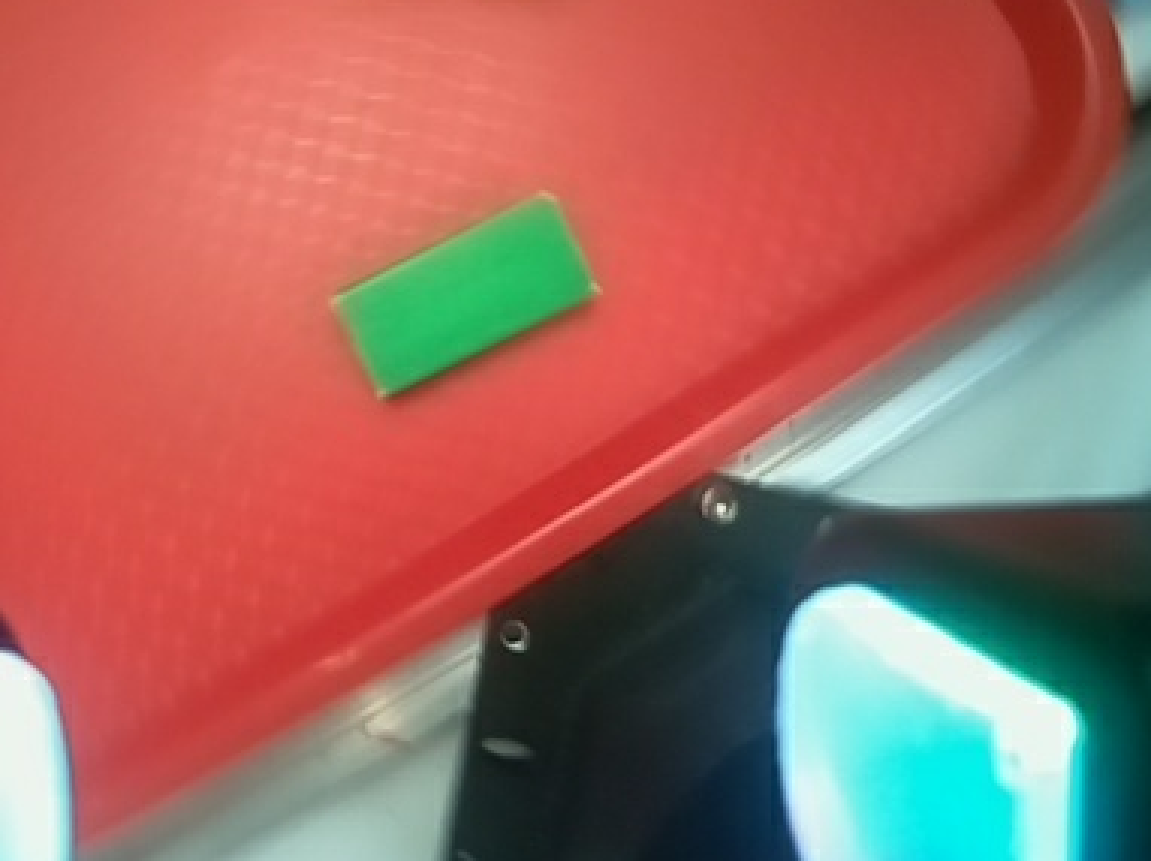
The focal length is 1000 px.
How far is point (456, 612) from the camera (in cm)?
24.6
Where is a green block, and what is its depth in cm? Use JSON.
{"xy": [513, 272], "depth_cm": 25.2}
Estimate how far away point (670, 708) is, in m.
0.206
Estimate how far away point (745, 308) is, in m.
0.262
